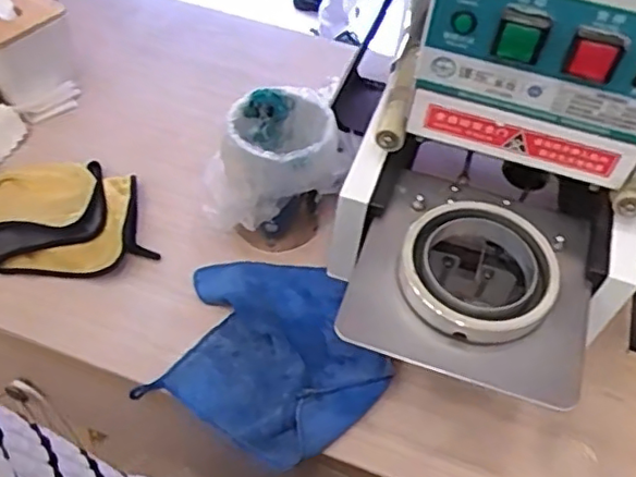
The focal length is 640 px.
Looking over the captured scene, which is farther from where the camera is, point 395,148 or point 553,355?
point 395,148

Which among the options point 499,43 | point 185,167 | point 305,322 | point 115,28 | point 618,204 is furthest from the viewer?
point 115,28

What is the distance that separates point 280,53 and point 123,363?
1.660 ft

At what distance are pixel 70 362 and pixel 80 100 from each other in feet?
1.22

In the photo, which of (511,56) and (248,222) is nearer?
(511,56)

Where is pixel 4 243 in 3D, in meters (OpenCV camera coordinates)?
(-0.328, 0.005, 0.667)

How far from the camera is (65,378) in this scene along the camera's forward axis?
0.63 m

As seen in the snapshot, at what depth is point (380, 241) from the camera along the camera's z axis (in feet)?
1.76

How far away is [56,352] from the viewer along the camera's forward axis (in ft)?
2.10

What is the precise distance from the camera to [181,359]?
0.63 metres

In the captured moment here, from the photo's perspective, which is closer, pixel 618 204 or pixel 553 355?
pixel 553 355

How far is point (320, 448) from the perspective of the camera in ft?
1.91

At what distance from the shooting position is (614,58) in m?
0.43

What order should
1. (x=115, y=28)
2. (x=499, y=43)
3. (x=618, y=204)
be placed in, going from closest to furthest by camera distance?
1. (x=499, y=43)
2. (x=618, y=204)
3. (x=115, y=28)

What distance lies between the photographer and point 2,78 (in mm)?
793

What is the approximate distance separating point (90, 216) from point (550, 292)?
0.48 m

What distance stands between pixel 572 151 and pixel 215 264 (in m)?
0.38

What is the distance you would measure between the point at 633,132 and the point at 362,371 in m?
0.32

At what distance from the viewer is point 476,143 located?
0.53 metres

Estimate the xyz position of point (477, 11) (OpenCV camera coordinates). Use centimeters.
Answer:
(10.7, -15.3, 44.2)

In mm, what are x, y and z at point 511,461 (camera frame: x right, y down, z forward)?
(178, 205, 592)

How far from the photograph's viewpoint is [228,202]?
26.31 inches

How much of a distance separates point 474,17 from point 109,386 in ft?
1.53
